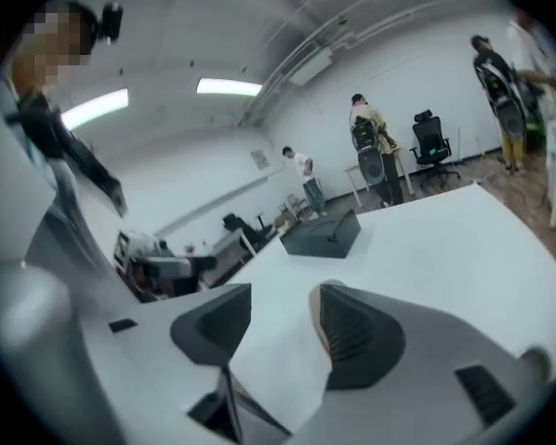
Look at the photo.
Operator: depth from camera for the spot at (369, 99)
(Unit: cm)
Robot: 182.0
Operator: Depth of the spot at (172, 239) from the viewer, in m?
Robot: 2.280
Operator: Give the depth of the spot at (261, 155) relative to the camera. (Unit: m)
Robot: 3.648
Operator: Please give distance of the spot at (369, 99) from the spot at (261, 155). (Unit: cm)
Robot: 289.6
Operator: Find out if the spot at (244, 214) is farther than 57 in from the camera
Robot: yes
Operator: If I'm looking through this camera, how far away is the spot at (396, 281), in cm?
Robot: 19.8
